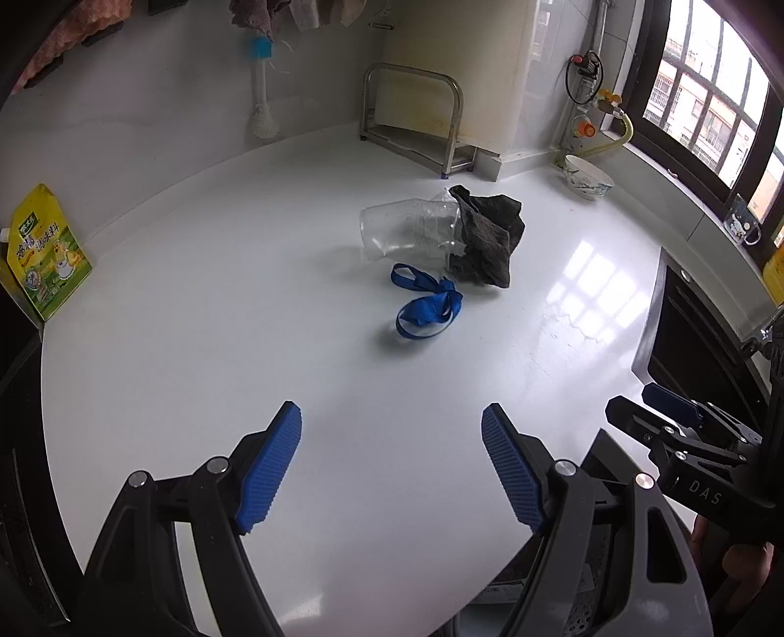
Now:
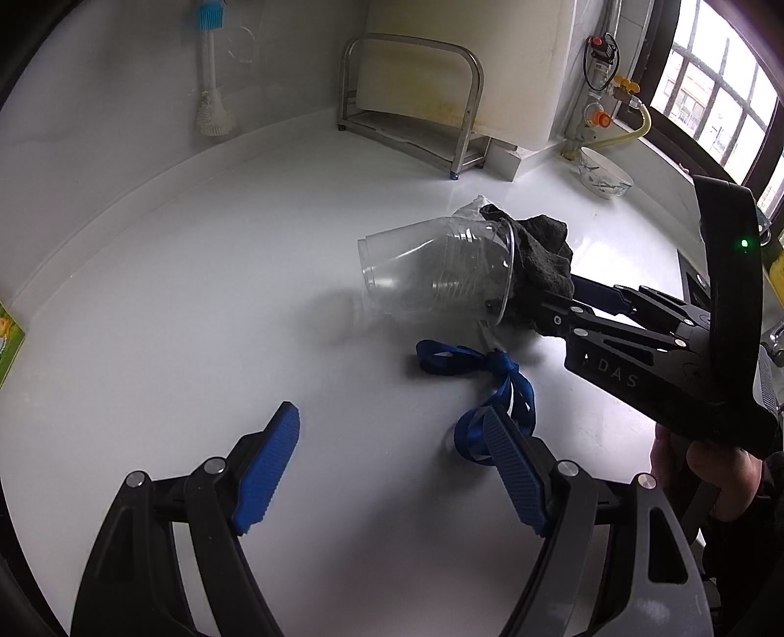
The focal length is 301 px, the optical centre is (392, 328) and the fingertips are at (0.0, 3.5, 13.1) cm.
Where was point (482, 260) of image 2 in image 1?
[436, 228]
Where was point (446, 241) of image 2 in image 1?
[416, 214]
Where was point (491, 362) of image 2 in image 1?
[441, 286]
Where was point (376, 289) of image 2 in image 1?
[371, 246]
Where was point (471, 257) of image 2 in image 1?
[430, 225]
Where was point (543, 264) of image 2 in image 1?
[485, 235]
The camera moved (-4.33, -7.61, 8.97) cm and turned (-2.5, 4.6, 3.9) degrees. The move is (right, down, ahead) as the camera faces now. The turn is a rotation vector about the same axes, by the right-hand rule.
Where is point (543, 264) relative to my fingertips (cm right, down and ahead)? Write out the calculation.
Match in image 1: (485, 235)
Lens distortion: too large to triangulate
Estimated depth: about 16.3 cm
Right of the camera: about 9.2 cm
Down from the camera: about -3.9 cm
From the fingertips = (right, down, depth) - fingertips = (9.2, -3.9, 16.3) - (0.0, 3.5, 13.1) = (9.2, -7.4, 3.2) cm
Would the fingertips close on that exact spot? no
